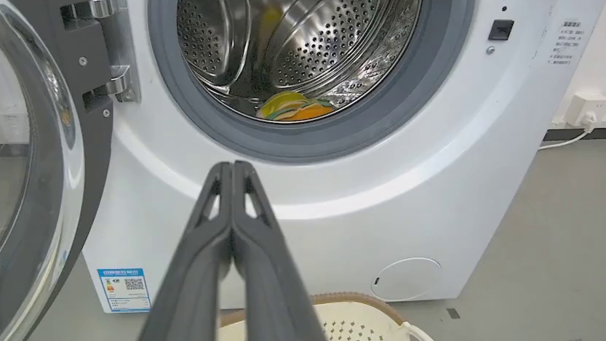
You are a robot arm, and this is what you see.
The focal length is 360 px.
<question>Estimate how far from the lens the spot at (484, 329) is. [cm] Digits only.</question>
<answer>67.1</answer>
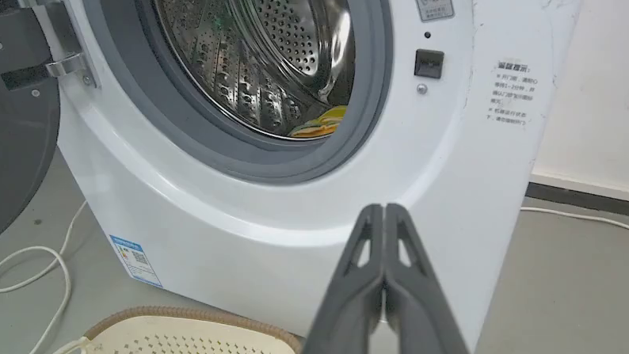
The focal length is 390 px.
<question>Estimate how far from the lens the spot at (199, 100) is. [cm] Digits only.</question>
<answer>54.1</answer>
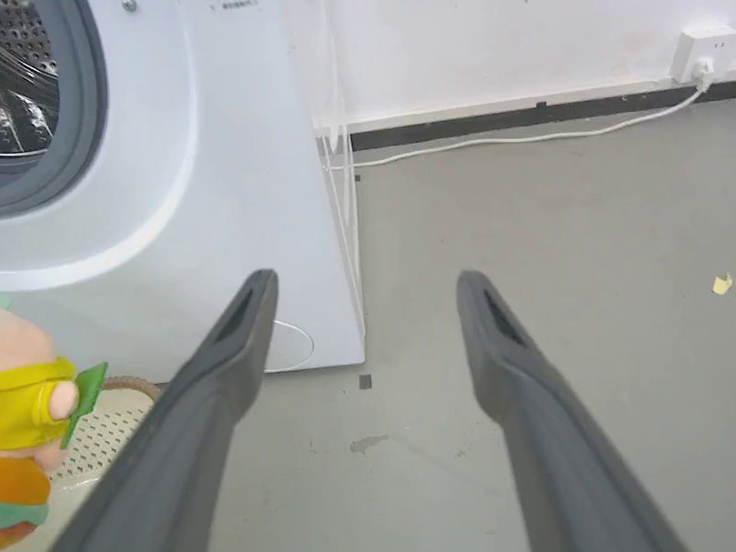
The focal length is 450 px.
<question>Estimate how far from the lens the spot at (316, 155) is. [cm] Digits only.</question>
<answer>33.8</answer>
